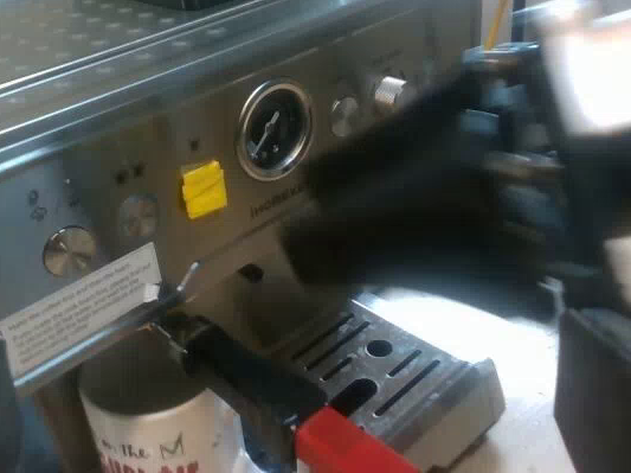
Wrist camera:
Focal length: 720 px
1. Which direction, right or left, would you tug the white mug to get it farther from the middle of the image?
Left
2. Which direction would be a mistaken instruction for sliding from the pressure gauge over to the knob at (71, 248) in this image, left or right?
Right
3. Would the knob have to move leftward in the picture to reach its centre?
No
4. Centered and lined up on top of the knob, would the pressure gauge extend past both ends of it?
Yes
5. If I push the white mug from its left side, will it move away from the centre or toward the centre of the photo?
Toward the centre
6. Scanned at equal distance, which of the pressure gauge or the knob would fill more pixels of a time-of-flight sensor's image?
The pressure gauge
